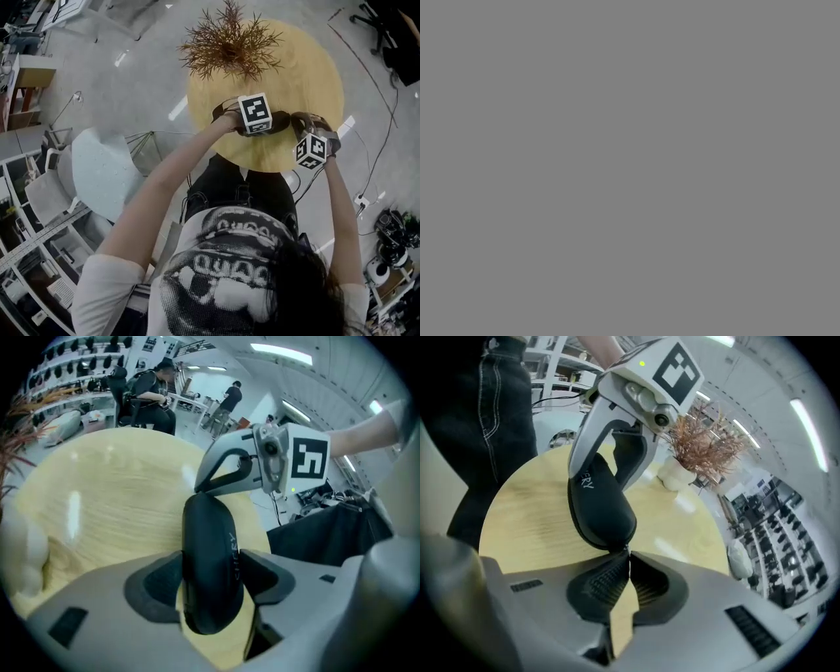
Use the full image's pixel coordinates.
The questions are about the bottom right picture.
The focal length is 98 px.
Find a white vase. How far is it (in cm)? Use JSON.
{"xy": [677, 474], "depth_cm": 23.9}
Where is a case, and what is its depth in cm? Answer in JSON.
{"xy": [598, 503], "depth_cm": 9.6}
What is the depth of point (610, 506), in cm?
9.9
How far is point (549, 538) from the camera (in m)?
0.099
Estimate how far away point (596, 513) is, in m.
0.093
